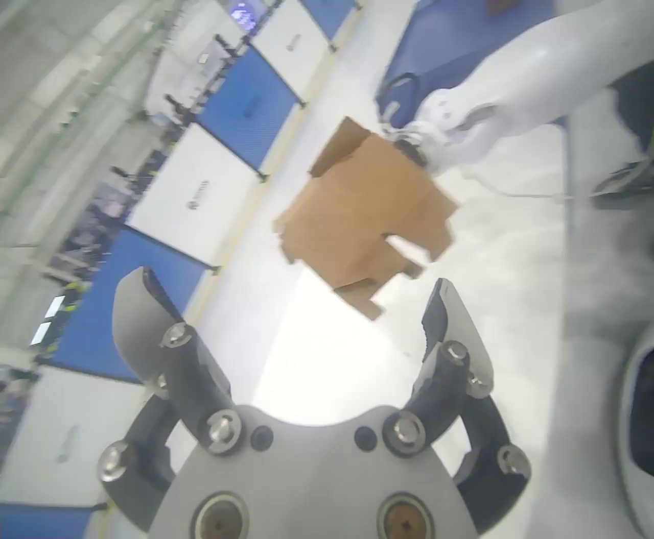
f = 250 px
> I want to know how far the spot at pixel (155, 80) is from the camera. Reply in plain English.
It's roughly 14.5 feet from the lens.
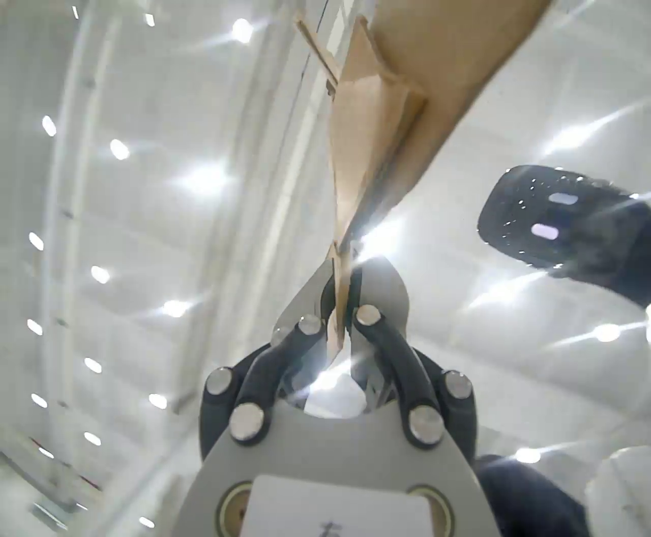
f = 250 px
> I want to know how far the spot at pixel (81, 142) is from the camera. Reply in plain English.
It's roughly 9.9 feet from the lens.
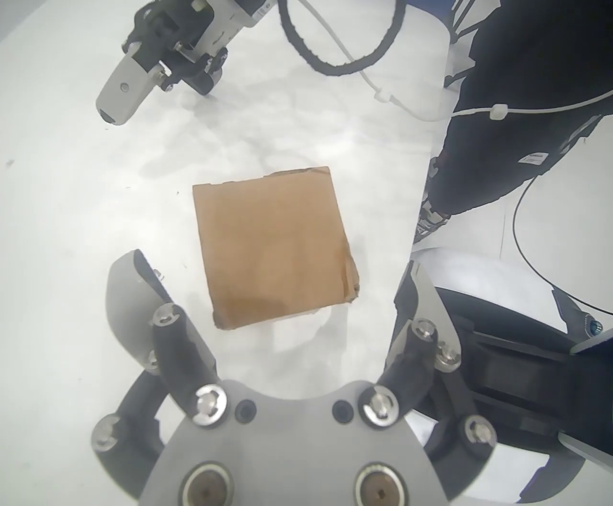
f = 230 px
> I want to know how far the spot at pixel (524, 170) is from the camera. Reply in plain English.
It's roughly 1.6 feet from the lens.
